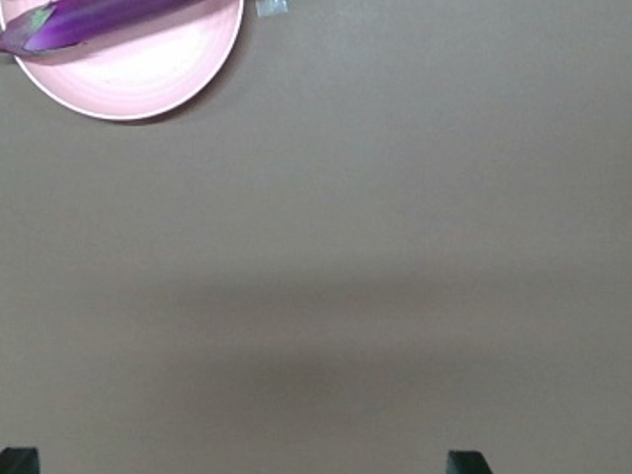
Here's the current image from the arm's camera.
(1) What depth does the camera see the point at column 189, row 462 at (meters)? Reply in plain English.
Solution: Its depth is about 0.612 m.
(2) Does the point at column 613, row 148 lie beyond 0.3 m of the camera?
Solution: Yes.
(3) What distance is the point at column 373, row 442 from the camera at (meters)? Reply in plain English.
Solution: Maybe 0.601 m.
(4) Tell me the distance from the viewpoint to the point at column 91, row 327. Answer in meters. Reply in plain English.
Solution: About 0.593 m from the camera.
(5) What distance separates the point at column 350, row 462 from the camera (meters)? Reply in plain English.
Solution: Looks like 0.605 m.
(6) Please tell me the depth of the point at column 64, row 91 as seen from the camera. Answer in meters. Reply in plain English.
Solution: The camera is 0.544 m from the point at column 64, row 91.
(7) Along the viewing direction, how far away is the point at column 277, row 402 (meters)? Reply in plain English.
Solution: 0.598 m, roughly.
